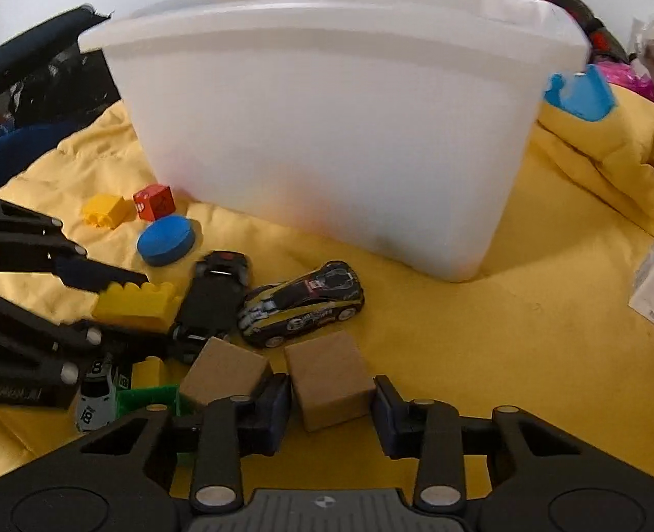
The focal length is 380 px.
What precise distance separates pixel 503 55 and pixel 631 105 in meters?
0.232

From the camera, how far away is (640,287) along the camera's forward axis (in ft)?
0.571

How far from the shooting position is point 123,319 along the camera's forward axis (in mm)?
168

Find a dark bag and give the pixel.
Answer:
(2,103)

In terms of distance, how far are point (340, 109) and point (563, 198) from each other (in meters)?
0.190

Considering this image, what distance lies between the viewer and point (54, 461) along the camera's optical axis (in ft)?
0.174

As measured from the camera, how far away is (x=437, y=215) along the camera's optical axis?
0.569 feet

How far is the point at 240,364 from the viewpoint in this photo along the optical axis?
129 millimetres

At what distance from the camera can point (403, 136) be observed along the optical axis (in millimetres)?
150

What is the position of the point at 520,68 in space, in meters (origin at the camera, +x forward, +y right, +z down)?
(0.104, 0.064, -0.068)

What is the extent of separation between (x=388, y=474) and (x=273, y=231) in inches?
6.00

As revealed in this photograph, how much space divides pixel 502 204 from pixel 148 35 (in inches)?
7.52

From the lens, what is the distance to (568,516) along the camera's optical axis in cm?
4.2

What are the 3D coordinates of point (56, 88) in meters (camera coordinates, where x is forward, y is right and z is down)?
(0.708, -0.681, -0.463)

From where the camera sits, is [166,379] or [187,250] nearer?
[166,379]

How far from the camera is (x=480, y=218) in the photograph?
0.165m

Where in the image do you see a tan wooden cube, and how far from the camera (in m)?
[330, 379], 0.123 m

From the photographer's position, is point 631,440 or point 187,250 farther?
point 187,250

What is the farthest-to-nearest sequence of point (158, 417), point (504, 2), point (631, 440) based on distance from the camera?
1. point (504, 2)
2. point (631, 440)
3. point (158, 417)
